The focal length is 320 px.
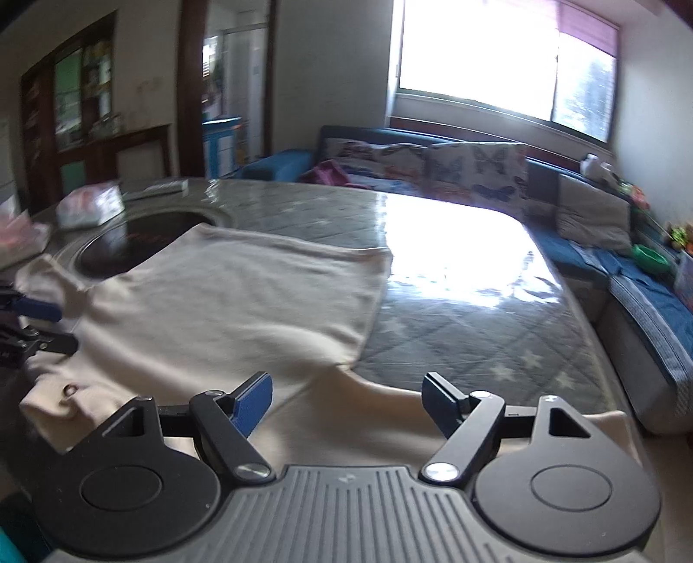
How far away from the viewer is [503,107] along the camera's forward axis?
6.901 feet

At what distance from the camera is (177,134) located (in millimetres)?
2007

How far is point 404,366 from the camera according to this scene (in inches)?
9.32

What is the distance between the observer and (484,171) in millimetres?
1624

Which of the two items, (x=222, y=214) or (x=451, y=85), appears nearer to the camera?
(x=222, y=214)

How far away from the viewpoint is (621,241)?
141.5 cm

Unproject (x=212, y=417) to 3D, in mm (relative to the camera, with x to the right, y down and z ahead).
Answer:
(-36, 31, 76)

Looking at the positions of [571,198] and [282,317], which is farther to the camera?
[571,198]

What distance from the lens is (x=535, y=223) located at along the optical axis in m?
1.682

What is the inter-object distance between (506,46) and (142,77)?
299.0 cm

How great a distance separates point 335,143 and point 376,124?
0.324 meters

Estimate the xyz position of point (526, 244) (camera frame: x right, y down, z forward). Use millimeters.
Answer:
(302, -96, 478)

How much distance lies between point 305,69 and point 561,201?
1.830 meters

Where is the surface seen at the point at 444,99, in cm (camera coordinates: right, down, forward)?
(78.2, -164.2, 215.8)

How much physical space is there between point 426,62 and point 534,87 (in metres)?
0.956

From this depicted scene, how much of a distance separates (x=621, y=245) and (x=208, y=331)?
2163 mm

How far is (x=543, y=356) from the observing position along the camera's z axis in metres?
0.251

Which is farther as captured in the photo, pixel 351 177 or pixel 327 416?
pixel 351 177

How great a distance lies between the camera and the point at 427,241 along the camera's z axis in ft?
1.445

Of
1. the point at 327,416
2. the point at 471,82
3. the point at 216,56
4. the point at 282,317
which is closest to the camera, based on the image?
the point at 327,416

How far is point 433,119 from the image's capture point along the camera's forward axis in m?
2.209

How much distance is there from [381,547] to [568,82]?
10.570 ft

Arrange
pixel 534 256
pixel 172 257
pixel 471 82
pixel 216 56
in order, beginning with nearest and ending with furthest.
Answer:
1. pixel 172 257
2. pixel 534 256
3. pixel 471 82
4. pixel 216 56
